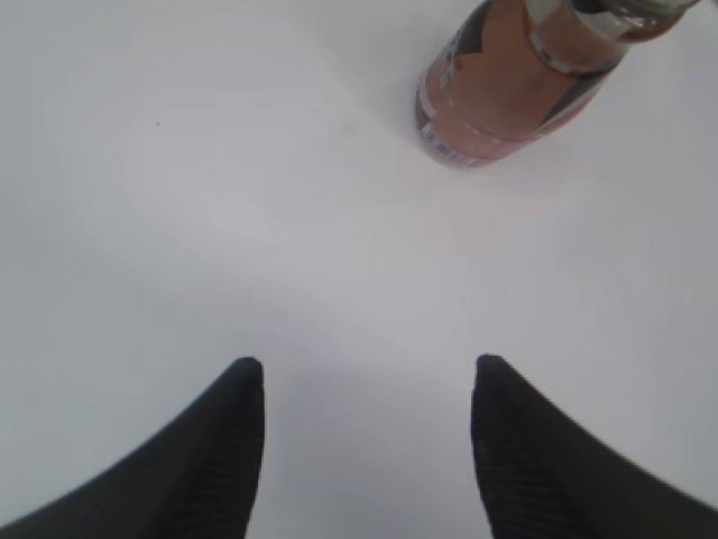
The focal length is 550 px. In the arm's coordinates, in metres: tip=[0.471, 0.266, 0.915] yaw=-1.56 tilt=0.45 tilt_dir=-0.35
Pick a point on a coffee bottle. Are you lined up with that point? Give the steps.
Coffee bottle: pixel (505, 84)
Spot straight below the gripper: (313, 333)
Offset right in the picture ≈ 0.058 m
Offset up in the picture ≈ 0.093 m
Picture right, in the arm's axes = (cos(yaw), sin(yaw)) = (cos(-1.56), sin(-1.56)) = (0.011, -1.000)
Picture up, in the arm's axes = (-sin(yaw), cos(yaw)) = (1.000, 0.011)
Move = offset right · picture right + offset up · picture up = 0.058 · (0.011, -1.000) + 0.093 · (1.000, 0.011) = (0.094, -0.057) m
New position = tip + move = (0.471, 0.266) + (0.094, -0.057) = (0.565, 0.209) m
Length of the move = √(0.094² + (-0.057)²) = 0.110 m
Lined up (within 0.02 m)? 0.110 ≥ 0.02, so no
